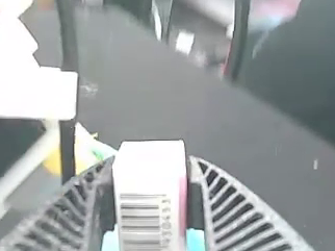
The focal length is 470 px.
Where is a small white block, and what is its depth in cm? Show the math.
Location: (151, 230)
Opposite edges: (119, 241), (185, 241)
Apparent size = 185 − 119 = 66 px
True size ≈ 1.7 cm
Distance from the camera = focal length × true size ÷ apparent size = 470 × 1.7 ÷ 66 = 12.1 cm
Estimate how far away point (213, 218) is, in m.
0.104
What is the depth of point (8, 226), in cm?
35.2
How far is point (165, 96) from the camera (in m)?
0.558
